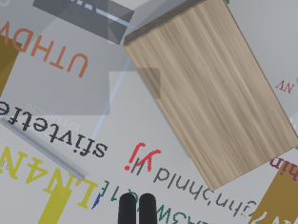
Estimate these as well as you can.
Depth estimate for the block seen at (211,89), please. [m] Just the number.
0.207
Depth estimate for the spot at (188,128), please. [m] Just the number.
0.213
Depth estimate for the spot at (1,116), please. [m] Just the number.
0.241
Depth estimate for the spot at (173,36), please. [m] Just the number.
0.198
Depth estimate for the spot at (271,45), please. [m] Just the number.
0.232
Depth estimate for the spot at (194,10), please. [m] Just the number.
0.195
